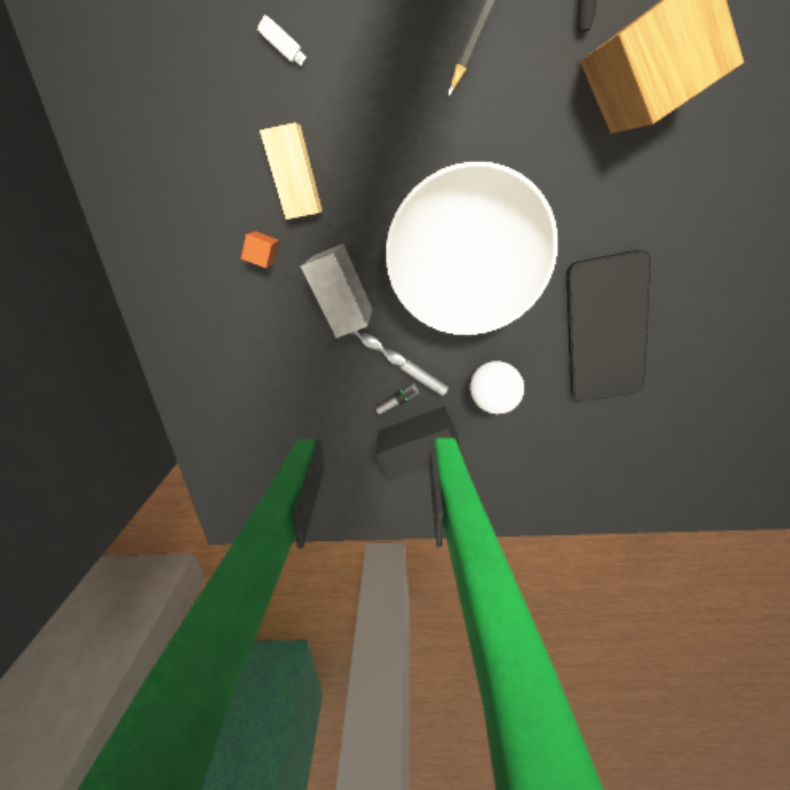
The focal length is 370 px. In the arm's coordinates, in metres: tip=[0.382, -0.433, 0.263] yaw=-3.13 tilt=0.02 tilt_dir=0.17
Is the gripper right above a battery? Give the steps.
Battery: at (396, 399)
Spot straight below the gripper: (396, 291)
Offset right in the picture ≈ -0.003 m
Offset up in the picture ≈ -0.133 m
Picture right, in the arm's axes = (cos(yaw), sin(yaw)) = (cos(-3.13), sin(-3.13)) = (-1.000, -0.012)
Picture up, in the arm's axes = (-sin(yaw), cos(yaw)) = (0.012, -1.000)
Move = offset right * picture right + offset up * picture up = -0.003 * (-1.000, -0.012) + (-0.133) * (0.012, -1.000) = (0.001, 0.133) m
Goal = tip + move = (0.382, -0.433) + (0.001, 0.133) = (0.383, -0.300) m
Length of the move = sqrt(0.001^2 + 0.133^2) = 0.133 m
Lined up (within 0.02 m)? 0.133 >= 0.02, so no
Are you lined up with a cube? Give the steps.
Cube: at (260, 249)
Spot straight below the gripper: (396, 291)
Offset right in the picture ≈ -0.124 m
Offset up in the picture ≈ 0.032 m
Picture right, in the arm's axes = (cos(yaw), sin(yaw)) = (cos(-3.13), sin(-3.13)) = (-1.000, -0.012)
Picture up, in the arm's axes = (-sin(yaw), cos(yaw)) = (0.012, -1.000)
Move = offset right * picture right + offset up * picture up = -0.124 * (-1.000, -0.012) + 0.032 * (0.012, -1.000) = (0.124, -0.031) m
Goal = tip + move = (0.382, -0.433) + (0.124, -0.031) = (0.506, -0.464) m
Length of the move = sqrt(0.124^2 + (-0.031)^2) = 0.128 m
Lined up (within 0.02 m)? 0.128 >= 0.02, so no
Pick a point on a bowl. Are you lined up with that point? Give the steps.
Bowl: at (471, 247)
Spot straight below the gripper: (396, 291)
Offset right in the picture ≈ 0.070 m
Offset up in the picture ≈ 0.030 m
Picture right, in the arm's axes = (cos(yaw), sin(yaw)) = (cos(-3.13), sin(-3.13)) = (-1.000, -0.012)
Picture up, in the arm's axes = (-sin(yaw), cos(yaw)) = (0.012, -1.000)
Move = offset right * picture right + offset up * picture up = 0.070 * (-1.000, -0.012) + 0.030 * (0.012, -1.000) = (-0.070, -0.031) m
Goal = tip + move = (0.382, -0.433) + (-0.070, -0.031) = (0.312, -0.464) m
Length of the move = sqrt((-0.070)^2 + (-0.031)^2) = 0.077 m
Lined up (within 0.02 m)? 0.077 >= 0.02, so no
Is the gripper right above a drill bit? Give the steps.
Drill bit: at (403, 364)
Spot straight below the gripper: (396, 291)
Offset right in the picture ≈ 0.004 m
Offset up in the picture ≈ -0.090 m
Picture right, in the arm's axes = (cos(yaw), sin(yaw)) = (cos(-3.13), sin(-3.13)) = (-1.000, -0.012)
Picture up, in the arm's axes = (-sin(yaw), cos(yaw)) = (0.012, -1.000)
Move = offset right * picture right + offset up * picture up = 0.004 * (-1.000, -0.012) + (-0.090) * (0.012, -1.000) = (-0.005, 0.090) m
Goal = tip + move = (0.382, -0.433) + (-0.005, 0.090) = (0.377, -0.343) m
Length of the move = sqrt((-0.005)^2 + 0.090^2) = 0.090 m
Lined up (within 0.02 m)? 0.090 >= 0.02, so no
